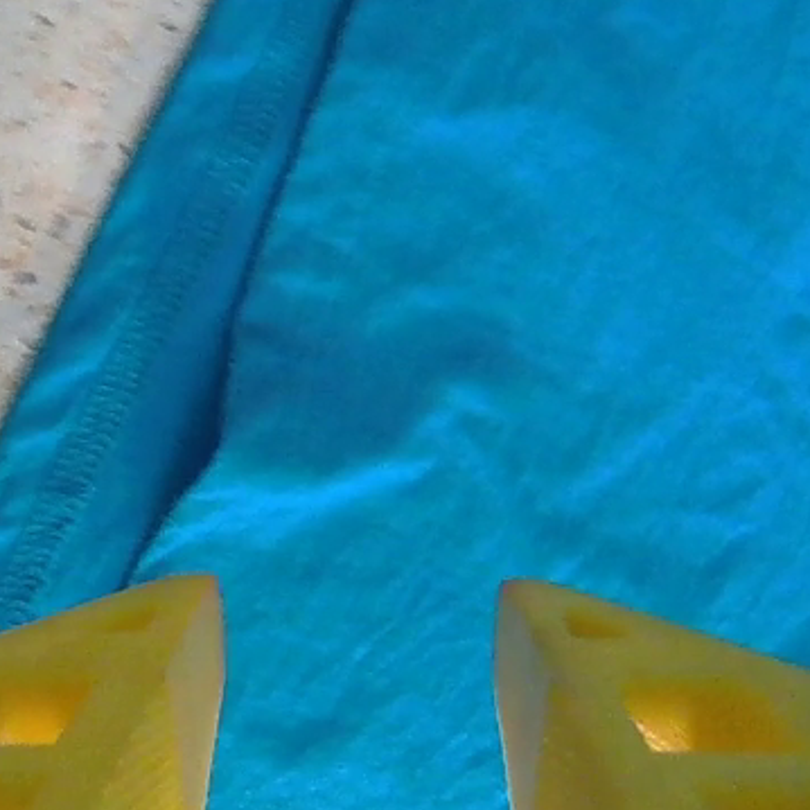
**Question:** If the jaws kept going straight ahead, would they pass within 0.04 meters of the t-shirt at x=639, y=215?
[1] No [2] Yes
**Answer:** [1]

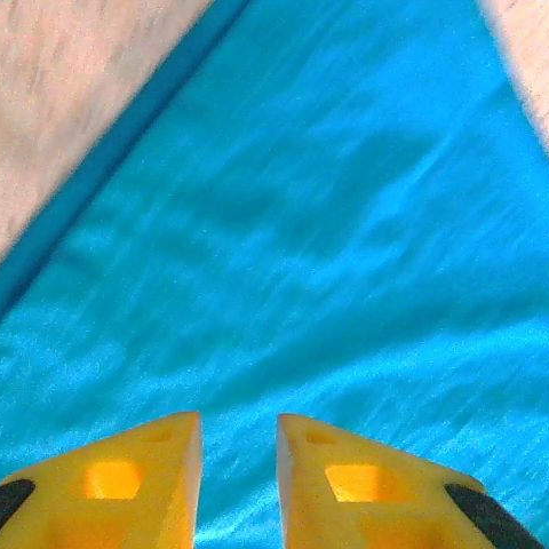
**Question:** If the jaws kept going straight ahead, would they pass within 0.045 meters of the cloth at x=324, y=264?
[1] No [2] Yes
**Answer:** [2]

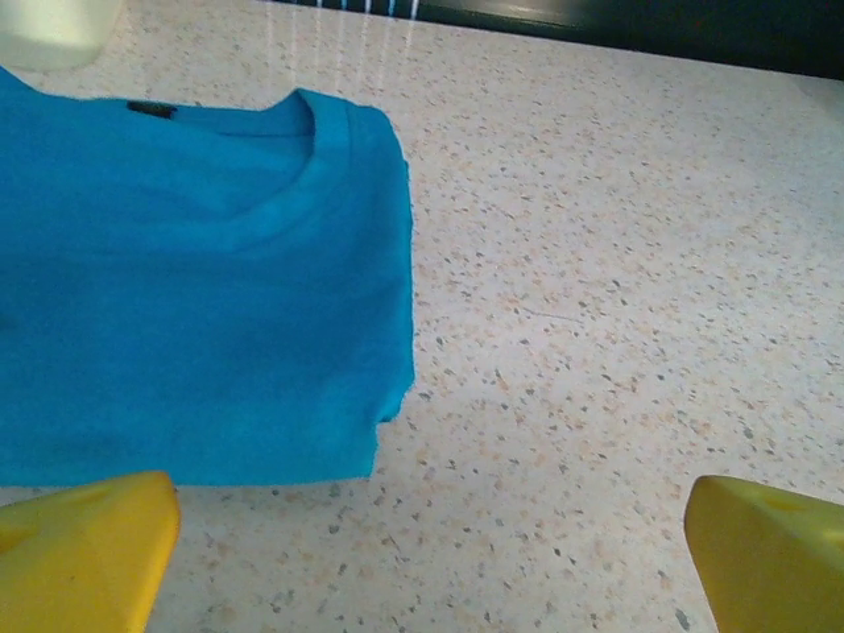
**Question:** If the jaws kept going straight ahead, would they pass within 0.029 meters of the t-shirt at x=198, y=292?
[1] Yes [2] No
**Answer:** [2]

